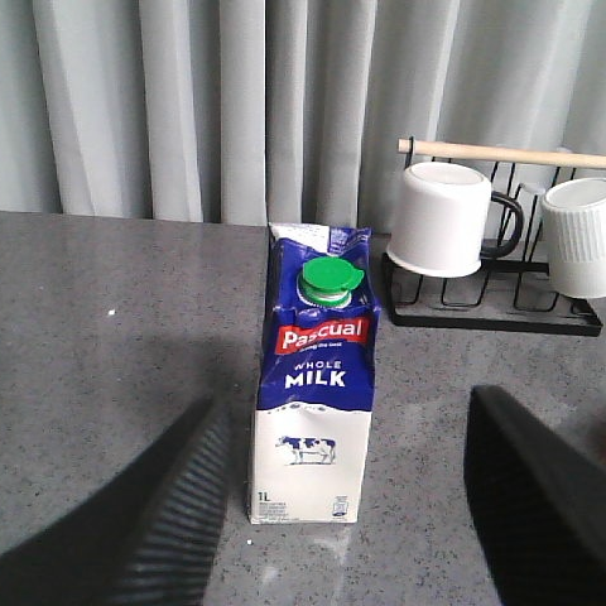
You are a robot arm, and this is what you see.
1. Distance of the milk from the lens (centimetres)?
37.5
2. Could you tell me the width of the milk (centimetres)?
6.8
